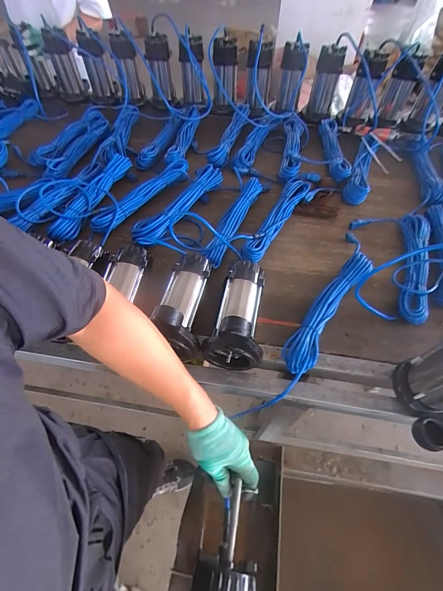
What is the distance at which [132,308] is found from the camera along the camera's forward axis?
1.370 ft

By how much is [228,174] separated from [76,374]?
3.595 feet

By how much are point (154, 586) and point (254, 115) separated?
1729 mm

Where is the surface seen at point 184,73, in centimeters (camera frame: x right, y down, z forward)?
(-13.6, -80.9, 107.0)

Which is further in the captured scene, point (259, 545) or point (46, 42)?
point (46, 42)

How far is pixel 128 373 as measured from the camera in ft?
1.41

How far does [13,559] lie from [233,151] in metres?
1.11

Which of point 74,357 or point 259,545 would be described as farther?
point 74,357

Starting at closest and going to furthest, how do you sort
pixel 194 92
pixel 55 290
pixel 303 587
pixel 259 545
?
pixel 55 290
pixel 259 545
pixel 303 587
pixel 194 92

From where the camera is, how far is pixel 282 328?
2.245 feet

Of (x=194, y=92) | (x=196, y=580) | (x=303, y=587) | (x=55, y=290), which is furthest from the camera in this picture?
(x=194, y=92)

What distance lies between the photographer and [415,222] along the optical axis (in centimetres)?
81.1

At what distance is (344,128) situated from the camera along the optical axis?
3.545 ft

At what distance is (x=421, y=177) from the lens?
93.5cm

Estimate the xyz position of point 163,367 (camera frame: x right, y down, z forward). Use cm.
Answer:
(-8.4, 10.4, 42.4)

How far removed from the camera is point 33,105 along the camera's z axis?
1.10m

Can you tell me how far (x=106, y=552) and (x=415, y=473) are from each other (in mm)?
514

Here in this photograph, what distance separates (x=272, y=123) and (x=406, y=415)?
1.03 m

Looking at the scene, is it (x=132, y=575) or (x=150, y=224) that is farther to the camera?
(x=132, y=575)

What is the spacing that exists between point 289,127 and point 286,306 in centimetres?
78.9

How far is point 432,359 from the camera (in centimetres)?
53.3

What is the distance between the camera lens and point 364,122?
113.1 centimetres

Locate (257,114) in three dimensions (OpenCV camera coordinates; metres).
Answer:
(0.137, -0.691, 1.121)
